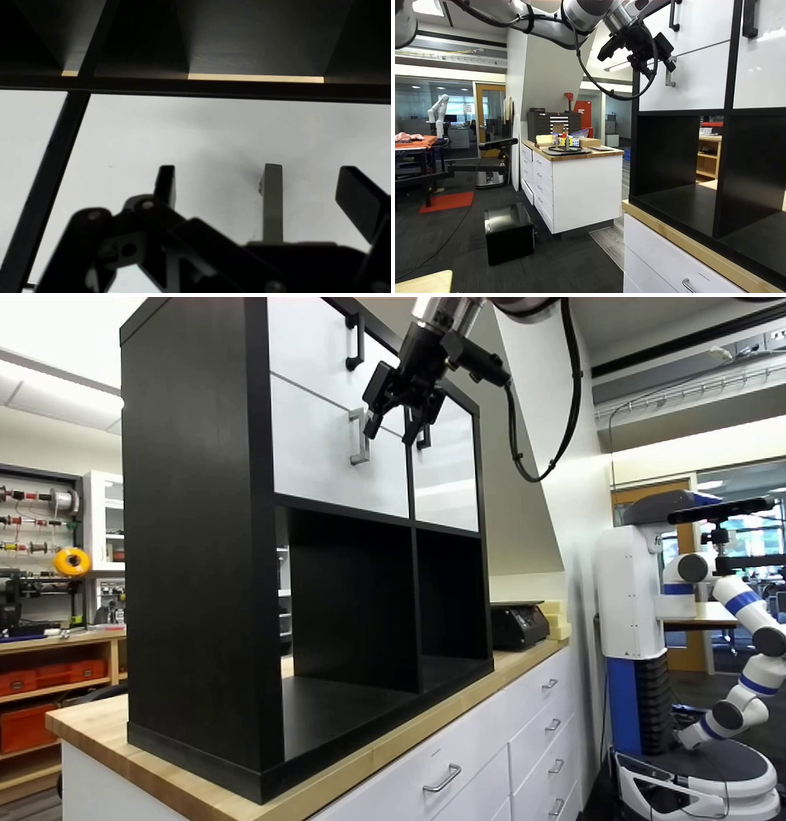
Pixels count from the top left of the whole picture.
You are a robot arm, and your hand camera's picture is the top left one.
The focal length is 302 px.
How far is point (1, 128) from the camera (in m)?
0.274
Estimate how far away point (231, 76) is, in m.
0.784
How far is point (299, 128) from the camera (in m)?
0.245
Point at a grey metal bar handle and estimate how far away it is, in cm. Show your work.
Pixel: (273, 202)
Edges: (262, 204), (283, 204)
Span in pixels = 283 - 262 = 21 px
Real span ≈ 1.3 cm
Distance = focal length · real span / span in pixels = 302 · 1.3 / 21 = 18.7 cm
